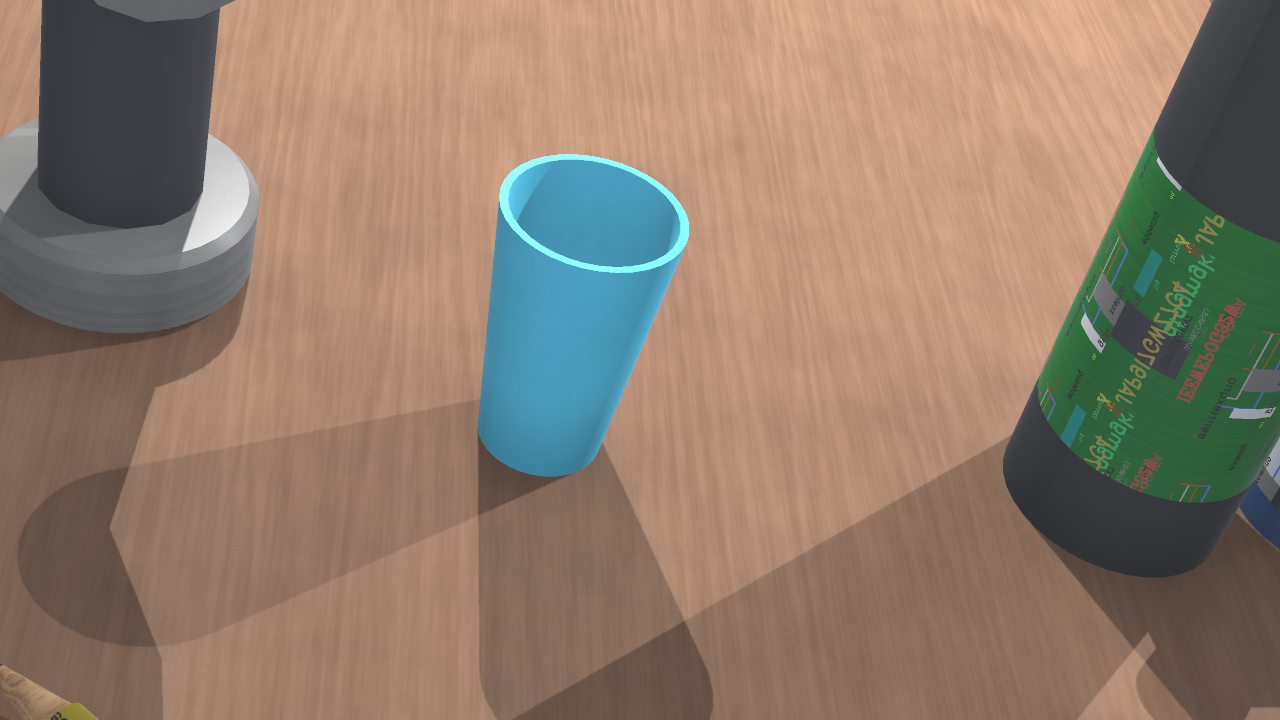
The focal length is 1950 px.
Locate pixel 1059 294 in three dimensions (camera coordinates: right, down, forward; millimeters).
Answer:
(185, -29, 862)

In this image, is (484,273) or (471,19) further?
(471,19)

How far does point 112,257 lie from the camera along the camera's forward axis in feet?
2.255

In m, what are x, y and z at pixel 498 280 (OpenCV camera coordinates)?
(-0.048, -0.027, 0.659)

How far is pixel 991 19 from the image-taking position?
1046mm

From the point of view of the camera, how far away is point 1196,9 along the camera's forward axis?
1.111 m

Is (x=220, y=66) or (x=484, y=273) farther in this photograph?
(x=220, y=66)

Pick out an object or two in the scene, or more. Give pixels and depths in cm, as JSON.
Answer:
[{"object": "cup", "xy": [571, 307], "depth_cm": 64.2}]

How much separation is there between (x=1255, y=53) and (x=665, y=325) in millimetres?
264

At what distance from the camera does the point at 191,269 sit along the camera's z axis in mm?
700

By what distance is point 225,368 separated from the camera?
708 mm

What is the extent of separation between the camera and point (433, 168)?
0.831 meters

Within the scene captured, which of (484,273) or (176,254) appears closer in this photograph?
(176,254)

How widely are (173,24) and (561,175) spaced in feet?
0.458

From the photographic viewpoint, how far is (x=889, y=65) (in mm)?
984

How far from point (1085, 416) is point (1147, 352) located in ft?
0.131

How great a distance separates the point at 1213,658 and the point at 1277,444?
0.317ft

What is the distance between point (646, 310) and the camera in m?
0.656
